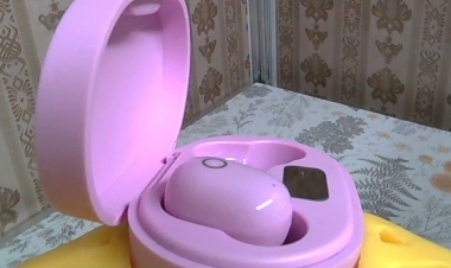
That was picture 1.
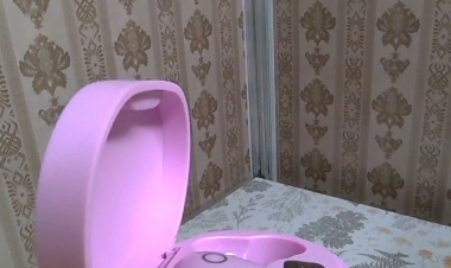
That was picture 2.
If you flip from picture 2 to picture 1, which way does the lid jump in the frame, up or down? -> up
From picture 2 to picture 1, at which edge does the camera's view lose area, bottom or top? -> top
